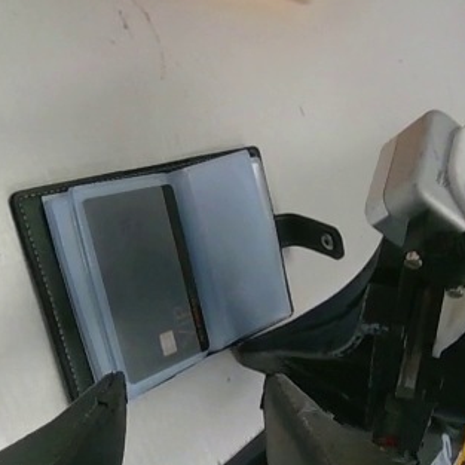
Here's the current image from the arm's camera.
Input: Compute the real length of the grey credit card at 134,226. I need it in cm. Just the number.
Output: 8.4
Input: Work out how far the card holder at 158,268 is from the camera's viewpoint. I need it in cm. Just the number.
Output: 27.8
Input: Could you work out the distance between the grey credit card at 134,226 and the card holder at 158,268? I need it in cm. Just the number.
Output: 2.3
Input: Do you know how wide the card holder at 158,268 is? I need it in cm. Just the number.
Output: 9.7
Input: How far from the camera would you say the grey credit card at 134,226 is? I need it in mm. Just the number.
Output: 269
